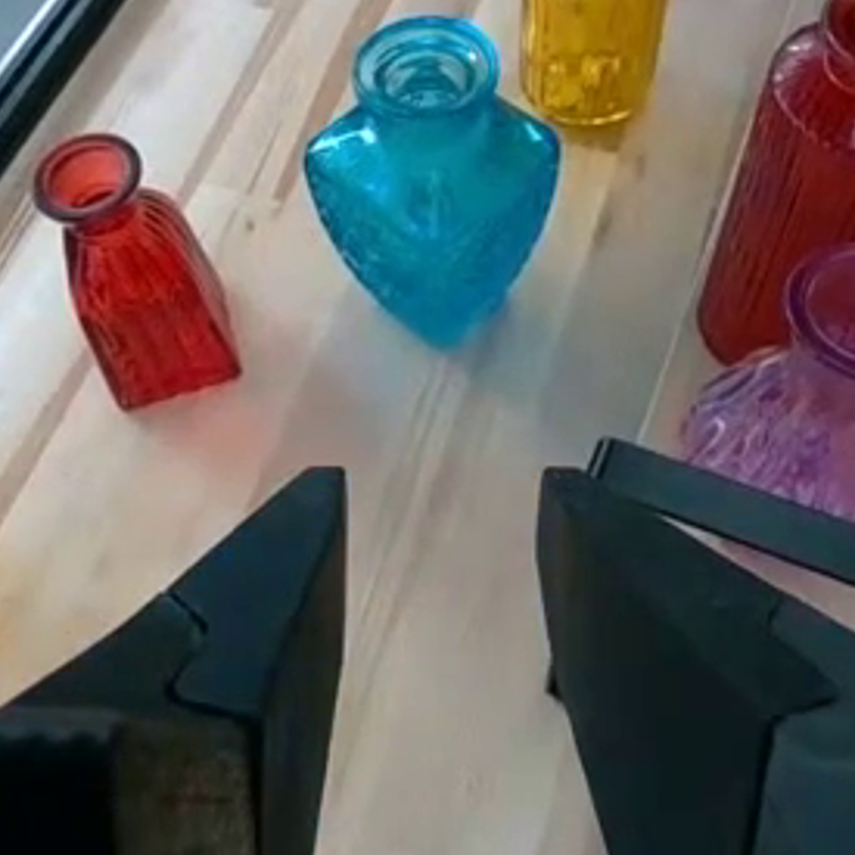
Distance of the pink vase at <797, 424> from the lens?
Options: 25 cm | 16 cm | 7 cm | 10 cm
25 cm
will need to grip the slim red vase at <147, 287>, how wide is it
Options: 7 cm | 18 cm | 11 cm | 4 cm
4 cm
